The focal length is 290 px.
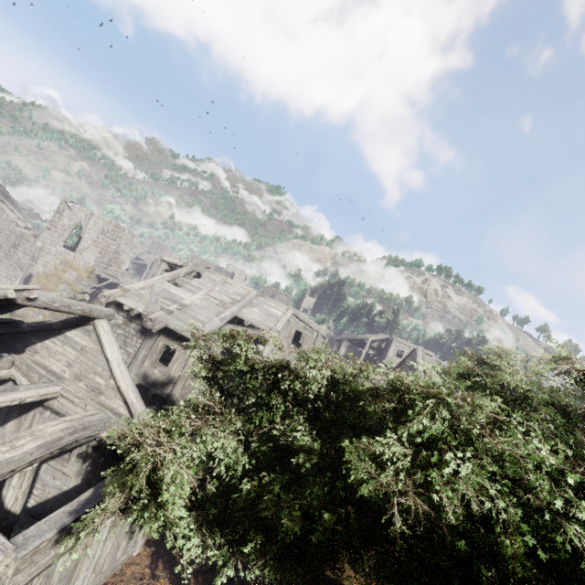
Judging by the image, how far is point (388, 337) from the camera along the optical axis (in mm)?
35594

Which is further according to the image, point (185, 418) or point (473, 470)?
point (185, 418)

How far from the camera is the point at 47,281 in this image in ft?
88.8

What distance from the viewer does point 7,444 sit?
677 centimetres

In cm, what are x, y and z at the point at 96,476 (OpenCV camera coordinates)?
(-633, 595, 945)

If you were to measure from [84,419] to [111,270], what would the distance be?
986 inches

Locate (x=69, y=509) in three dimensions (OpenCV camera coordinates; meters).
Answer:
(-4.54, 4.41, 5.94)

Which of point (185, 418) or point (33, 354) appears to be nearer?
point (185, 418)

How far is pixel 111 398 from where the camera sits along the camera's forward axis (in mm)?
9570

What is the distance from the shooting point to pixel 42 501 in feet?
32.1

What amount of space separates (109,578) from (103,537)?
2.74 metres

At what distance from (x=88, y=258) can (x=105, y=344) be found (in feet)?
72.4

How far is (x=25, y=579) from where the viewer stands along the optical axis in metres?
5.05

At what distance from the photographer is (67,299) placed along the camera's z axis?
8.91 m

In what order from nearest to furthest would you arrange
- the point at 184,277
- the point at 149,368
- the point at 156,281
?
the point at 149,368 → the point at 156,281 → the point at 184,277

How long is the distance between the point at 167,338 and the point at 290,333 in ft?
22.8

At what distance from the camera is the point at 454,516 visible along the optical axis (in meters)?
3.41

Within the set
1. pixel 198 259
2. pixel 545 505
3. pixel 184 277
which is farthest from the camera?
pixel 198 259

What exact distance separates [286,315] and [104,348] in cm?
909

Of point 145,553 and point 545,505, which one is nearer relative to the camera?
point 545,505

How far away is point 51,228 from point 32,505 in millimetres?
26366

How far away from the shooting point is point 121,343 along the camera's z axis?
13.5 meters

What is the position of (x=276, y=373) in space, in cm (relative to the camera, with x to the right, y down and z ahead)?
(-35, 175, 633)
